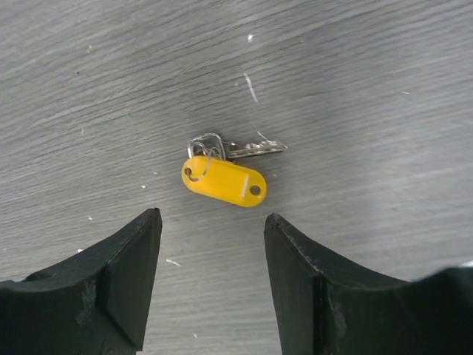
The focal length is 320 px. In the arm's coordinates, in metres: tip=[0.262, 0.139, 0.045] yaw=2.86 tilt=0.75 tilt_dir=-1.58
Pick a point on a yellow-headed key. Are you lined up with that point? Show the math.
Yellow-headed key: pixel (225, 180)
Going straight down, the gripper lands at: (227, 203)
Gap right in the picture: about 0.000 m
Gap up in the picture: about 0.015 m
Picture right, in the arm's axes = (cos(yaw), sin(yaw)) = (cos(2.86), sin(2.86)) = (-0.961, 0.278)
Picture up, in the arm's axes = (-sin(yaw), cos(yaw)) = (-0.278, -0.961)
Move = gap right * picture right + gap up * picture up = 0.000 * (-0.961, 0.278) + 0.015 * (-0.278, -0.961) = (-0.004, -0.014) m
Target = tip + move = (0.262, 0.139) + (-0.004, -0.014) = (0.258, 0.125) m
Distance to move = sqrt((-0.004)^2 + (-0.014)^2) = 0.015 m
Lined up (within 0.02 m)? 0.015 < 0.02, so yes
